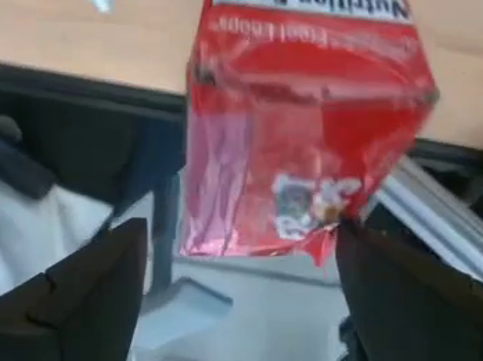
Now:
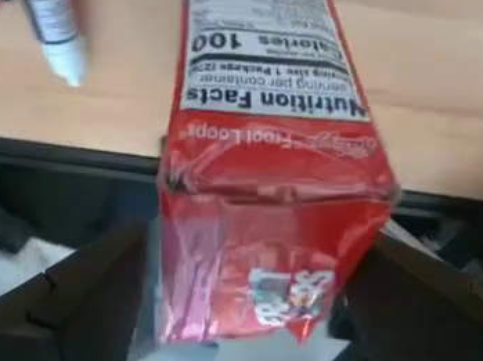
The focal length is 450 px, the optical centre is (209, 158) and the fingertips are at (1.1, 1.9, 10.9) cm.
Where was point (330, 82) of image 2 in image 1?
out of view
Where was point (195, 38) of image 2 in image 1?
out of view
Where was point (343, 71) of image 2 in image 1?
out of view
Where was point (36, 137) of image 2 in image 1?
[63, 68]
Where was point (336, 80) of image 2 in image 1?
out of view
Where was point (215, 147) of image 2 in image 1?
[247, 41]
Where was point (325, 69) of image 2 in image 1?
out of view
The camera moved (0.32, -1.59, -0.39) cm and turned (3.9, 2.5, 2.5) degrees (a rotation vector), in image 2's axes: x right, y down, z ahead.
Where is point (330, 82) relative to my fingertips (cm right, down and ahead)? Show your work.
Same point in image 1: out of view, so can't triangulate
Estimated depth ≈ 9.3 cm
Right of the camera = (x - centre x) × depth / focal length = (330 - 209) × 9.3 / 450 = 2.5 cm
Down from the camera = (y - centre y) × depth / focal length = (82 - 158) × 9.3 / 450 = -1.6 cm
Offset = (right, down, depth) - fingertips = (2.5, -1.6, 9.3) - (1.1, 1.9, 10.9) = (1.4, -3.5, -1.6) cm
Would closing now pinch that exact spot? no
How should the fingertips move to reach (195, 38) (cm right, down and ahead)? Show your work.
Same point in image 1: out of view, so can't triangulate
Estimated depth ≈ 10.1 cm
Right of the camera = (x - centre x) × depth / focal length = (195 - 209) × 10.1 / 450 = -0.3 cm
Down from the camera = (y - centre y) × depth / focal length = (38 - 158) × 10.1 / 450 = -2.7 cm
Offset = (right, down, depth) - fingertips = (-0.3, -2.7, 10.1) - (1.1, 1.9, 10.9) = (-1.4, -4.6, -0.8) cm
Would closing now pinch that exact spot? no
